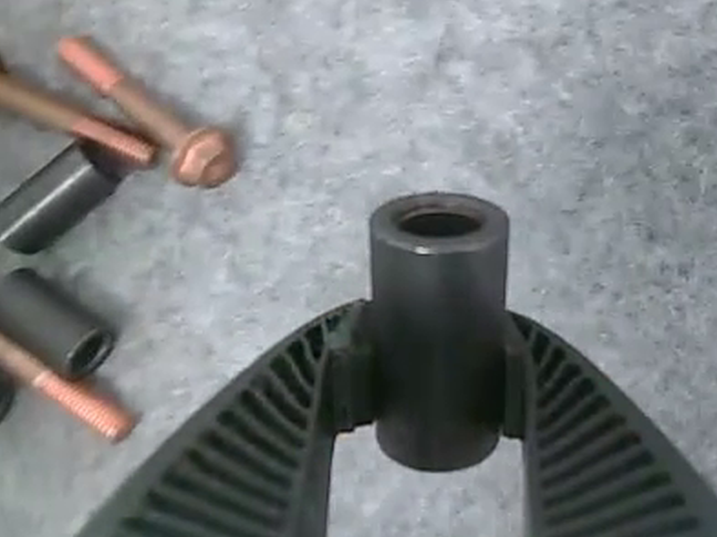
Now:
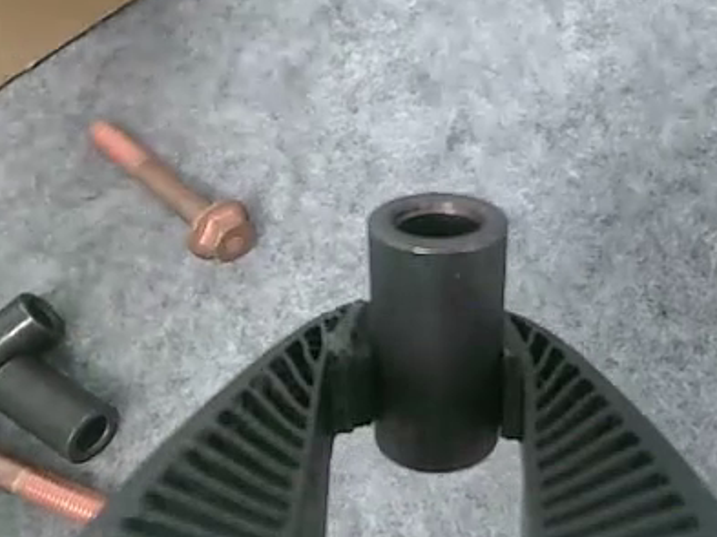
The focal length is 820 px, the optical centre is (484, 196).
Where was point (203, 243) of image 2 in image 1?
[185, 171]
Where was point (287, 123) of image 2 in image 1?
[268, 38]
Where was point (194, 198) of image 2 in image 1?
[173, 121]
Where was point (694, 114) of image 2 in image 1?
[689, 30]
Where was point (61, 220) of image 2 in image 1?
[40, 140]
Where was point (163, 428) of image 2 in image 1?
[164, 349]
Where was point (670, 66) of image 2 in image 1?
out of view
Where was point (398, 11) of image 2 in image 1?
out of view
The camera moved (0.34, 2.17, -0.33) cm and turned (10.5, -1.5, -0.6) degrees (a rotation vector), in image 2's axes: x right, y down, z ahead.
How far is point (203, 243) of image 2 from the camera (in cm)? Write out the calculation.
Match in image 1: (185, 171)
Lens distortion: small
Corrected for the turn = (185, 171) rotated by (-10.5, 1.5, 0.6) degrees = (206, 319)
Parallax in y = 319 − 243 = 76 px
Pixels from centre = 319 − 196 = 123 px
Depth = (focal length × move down − pixels from centre × move ahead) ÷ parallax = (820 × 2.17 − 123 × (-0.33)) ÷ 76 = (1779.4 − (-40.59)) ÷ 76 = 1819.99 ÷ 76 = 23.9 cm
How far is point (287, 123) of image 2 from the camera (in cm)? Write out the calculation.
Match in image 1: (268, 38)
Lens distortion: small
Corrected for the turn = (268, 38) rotated by (-10.5, 1.5, 0.6) degrees = (295, 189)
Parallax in y = 189 − 123 = 66 px
Pixels from centre = 189 − 196 = -7 px
Depth = (focal length × move down − pixels from centre × move ahead) ÷ parallax = (820 × 2.17 − (-7) × (-0.33)) ÷ 66 = (1779.4 − 2.31) ÷ 66 = 1777.09 ÷ 66 = 26.9 cm
